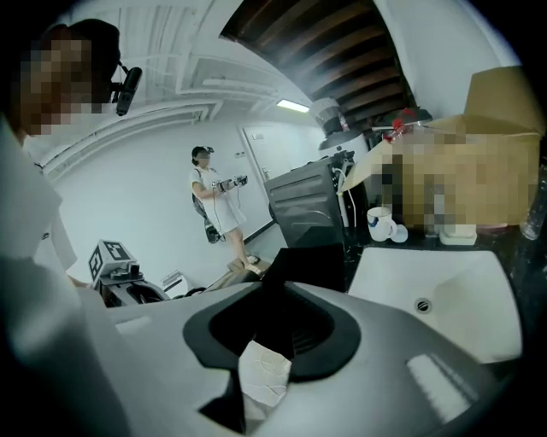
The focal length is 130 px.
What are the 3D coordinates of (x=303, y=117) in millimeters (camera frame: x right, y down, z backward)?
(980, -3215, -3446)

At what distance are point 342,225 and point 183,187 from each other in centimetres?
196.7

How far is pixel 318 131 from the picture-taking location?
12.910ft

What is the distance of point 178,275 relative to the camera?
148.4 cm

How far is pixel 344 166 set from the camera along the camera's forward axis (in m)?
0.623

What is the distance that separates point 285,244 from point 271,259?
0.298 metres

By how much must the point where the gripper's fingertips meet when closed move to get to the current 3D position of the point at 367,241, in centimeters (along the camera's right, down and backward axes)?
(32.7, 2.8, -27.4)

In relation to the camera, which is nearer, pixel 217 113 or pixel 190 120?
pixel 190 120

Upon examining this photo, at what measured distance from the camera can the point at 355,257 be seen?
347 mm

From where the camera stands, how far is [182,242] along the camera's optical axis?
1580mm

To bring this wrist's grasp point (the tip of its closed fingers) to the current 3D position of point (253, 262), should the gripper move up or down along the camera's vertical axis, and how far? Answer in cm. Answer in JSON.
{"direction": "down", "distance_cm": 53.6}

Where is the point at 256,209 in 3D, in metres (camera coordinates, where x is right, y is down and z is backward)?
(-0.298, -0.162, -2.368)

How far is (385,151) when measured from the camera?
0.371 meters

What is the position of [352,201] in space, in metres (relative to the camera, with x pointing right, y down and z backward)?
(0.418, -0.091, -0.615)

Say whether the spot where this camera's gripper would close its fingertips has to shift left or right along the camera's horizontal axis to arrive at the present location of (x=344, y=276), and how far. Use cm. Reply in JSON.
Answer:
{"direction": "right", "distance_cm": 20.1}

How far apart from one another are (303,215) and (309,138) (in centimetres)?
380.5

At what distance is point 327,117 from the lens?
1.187 meters

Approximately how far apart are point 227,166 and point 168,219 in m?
1.230

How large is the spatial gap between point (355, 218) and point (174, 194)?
6.724ft

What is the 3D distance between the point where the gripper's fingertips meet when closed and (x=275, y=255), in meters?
1.516

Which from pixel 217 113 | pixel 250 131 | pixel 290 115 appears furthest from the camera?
pixel 290 115

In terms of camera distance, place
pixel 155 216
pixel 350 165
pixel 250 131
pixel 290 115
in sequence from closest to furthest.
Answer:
pixel 350 165 → pixel 155 216 → pixel 250 131 → pixel 290 115

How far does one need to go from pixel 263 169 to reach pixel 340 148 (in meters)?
1.633

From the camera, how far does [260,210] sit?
7.912ft

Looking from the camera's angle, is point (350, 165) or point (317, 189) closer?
point (317, 189)

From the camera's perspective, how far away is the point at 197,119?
161.1 cm
